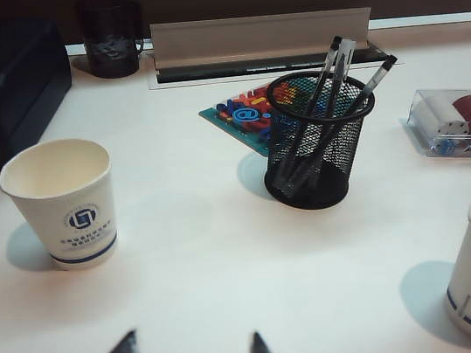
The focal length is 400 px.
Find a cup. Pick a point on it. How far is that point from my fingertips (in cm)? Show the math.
Where the fingertips would meet: at (193, 347), depth ≈ 9.5 cm
Cup: at (56, 181), depth ≈ 31.6 cm
Forward = object depth - fingertip depth = 31.6 - 9.5 = 22.1 cm
Right of the fingertips ≈ -13.0 cm
Down from the fingertips ≈ -4.4 cm
Straight-line distance = sqrt(forward^2 + right^2 + down^2) = sqrt(22.1^2 + (-13.0)^2 + (-4.4)^2) = 26.0 cm
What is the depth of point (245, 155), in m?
0.44
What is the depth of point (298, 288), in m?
0.30
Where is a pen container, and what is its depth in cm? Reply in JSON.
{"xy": [313, 143], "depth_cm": 32.6}
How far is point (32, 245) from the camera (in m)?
0.34
